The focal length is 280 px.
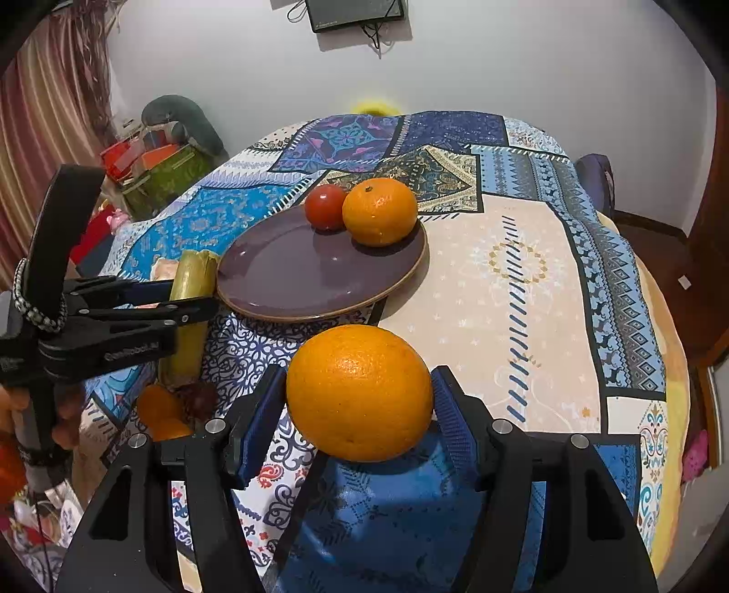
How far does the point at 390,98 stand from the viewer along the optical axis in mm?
1016

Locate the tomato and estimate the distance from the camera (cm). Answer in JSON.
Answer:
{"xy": [325, 205], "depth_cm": 26.7}

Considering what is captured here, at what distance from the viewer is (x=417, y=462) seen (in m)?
0.132

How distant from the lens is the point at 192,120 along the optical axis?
3.588 ft

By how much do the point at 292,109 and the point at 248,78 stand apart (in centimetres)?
31.0

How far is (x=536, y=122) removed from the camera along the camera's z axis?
2.891 ft

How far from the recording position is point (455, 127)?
1.319 feet

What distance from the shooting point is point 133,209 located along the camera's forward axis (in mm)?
1201

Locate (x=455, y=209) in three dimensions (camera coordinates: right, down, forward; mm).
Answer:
(109, -102, 284)

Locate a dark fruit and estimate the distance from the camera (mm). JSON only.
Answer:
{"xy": [198, 402], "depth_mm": 162}

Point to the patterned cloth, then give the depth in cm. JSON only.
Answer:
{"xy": [524, 297], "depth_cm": 18.7}

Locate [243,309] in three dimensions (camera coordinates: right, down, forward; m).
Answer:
(-0.082, 0.005, 0.193)

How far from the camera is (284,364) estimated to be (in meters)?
0.185

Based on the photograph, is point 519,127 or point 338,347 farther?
point 519,127

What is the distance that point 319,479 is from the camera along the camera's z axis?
0.131m

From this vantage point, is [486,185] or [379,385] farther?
[486,185]

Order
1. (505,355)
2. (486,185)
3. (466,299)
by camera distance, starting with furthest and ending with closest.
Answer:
(486,185) → (466,299) → (505,355)

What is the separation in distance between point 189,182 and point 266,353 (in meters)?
1.535

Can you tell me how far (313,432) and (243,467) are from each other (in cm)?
4.4

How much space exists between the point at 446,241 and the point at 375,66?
1177 mm
